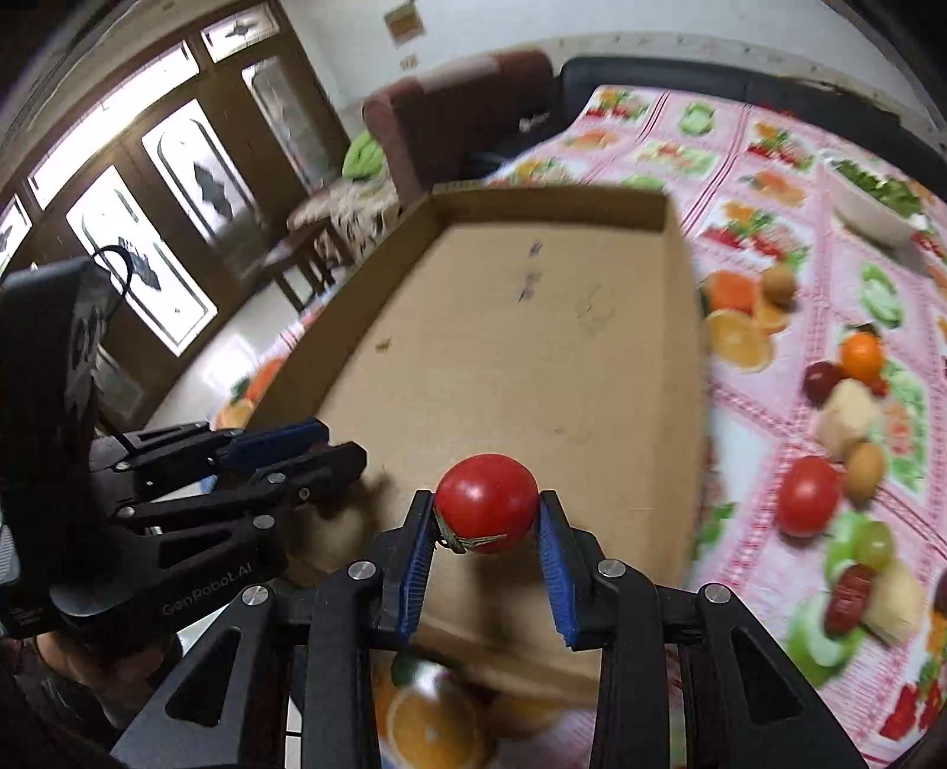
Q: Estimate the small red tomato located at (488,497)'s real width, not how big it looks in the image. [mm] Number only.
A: 31
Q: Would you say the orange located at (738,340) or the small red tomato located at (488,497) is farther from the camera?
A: orange
